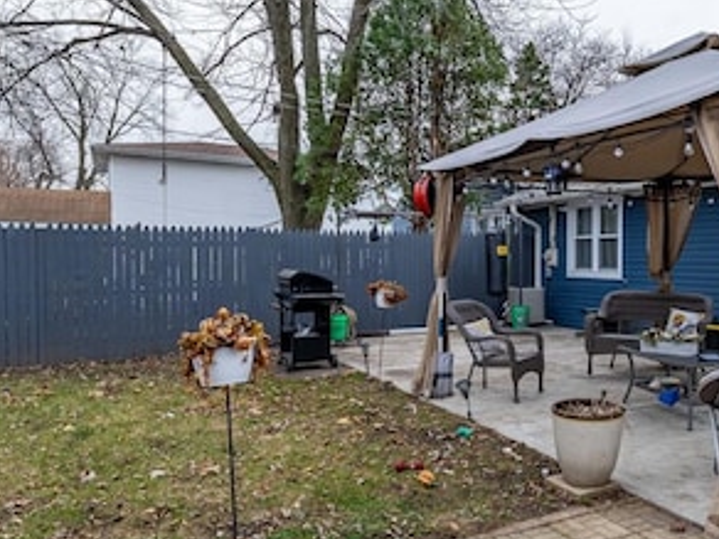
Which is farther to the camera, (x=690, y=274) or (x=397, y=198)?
(x=397, y=198)

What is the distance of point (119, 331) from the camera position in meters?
9.78

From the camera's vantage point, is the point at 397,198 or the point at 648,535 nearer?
the point at 648,535

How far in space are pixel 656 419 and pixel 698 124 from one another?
284 cm

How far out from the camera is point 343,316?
1014 cm

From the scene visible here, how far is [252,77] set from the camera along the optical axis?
11.4 m

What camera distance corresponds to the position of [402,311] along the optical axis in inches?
470

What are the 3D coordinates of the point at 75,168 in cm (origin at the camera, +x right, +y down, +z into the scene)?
(-1026, -383, 2920)

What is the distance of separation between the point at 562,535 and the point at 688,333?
10.7ft

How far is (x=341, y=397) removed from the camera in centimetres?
691

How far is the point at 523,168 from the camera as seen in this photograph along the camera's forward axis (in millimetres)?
6734

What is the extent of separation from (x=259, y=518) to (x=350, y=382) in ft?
12.7

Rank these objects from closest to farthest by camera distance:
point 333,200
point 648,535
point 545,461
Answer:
point 648,535 → point 545,461 → point 333,200

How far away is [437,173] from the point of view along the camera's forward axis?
6.59m

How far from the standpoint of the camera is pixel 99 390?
777 cm

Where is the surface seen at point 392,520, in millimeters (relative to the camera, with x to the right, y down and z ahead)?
(207, 1336, 3639)

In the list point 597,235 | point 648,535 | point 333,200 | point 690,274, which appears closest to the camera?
point 648,535

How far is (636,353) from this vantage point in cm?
567

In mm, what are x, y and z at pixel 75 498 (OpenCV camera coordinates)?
(-1554, 1326, 4405)

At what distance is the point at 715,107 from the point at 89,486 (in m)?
4.29

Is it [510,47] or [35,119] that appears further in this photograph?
[35,119]

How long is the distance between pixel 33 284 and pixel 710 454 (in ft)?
26.7

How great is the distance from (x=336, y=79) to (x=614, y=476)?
355 inches
